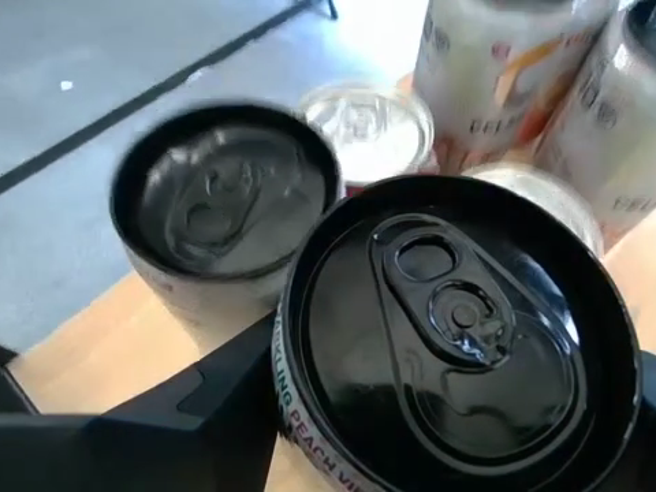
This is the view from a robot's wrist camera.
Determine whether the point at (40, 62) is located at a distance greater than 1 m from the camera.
Yes

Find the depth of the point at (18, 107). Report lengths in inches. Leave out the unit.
66.8

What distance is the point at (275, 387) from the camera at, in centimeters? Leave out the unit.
8.1

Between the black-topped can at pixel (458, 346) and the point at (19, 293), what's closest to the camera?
black-topped can at pixel (458, 346)

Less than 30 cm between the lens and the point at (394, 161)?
Yes

